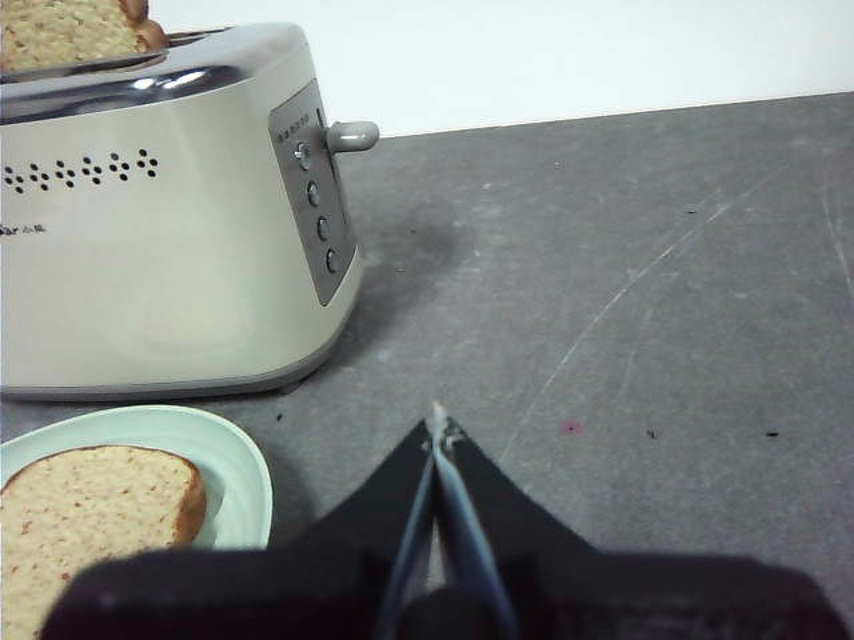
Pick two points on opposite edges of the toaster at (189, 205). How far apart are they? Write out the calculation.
True span ≈ 21.2 cm
Opposite edges: (189, 32), (189, 395)
Span in the image = 395 - 32 = 363 px
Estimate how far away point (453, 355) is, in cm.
36.3
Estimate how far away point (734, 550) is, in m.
0.234
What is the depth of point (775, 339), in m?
0.334
